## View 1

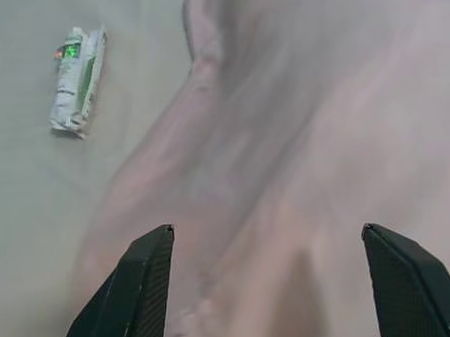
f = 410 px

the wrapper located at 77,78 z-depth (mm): 376
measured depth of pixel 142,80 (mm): 373
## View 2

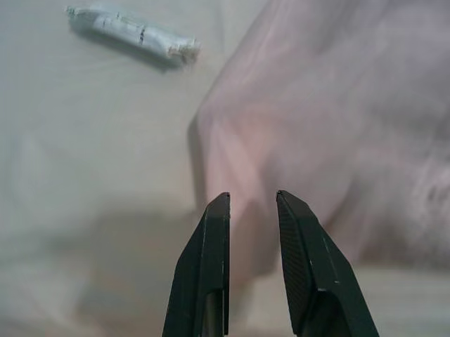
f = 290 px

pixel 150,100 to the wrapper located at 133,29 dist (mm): 75
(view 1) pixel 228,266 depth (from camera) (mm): 165
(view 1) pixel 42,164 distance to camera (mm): 327
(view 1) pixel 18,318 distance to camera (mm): 256
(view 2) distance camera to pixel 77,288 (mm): 166
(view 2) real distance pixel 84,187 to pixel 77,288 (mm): 62
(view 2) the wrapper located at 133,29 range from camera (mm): 245
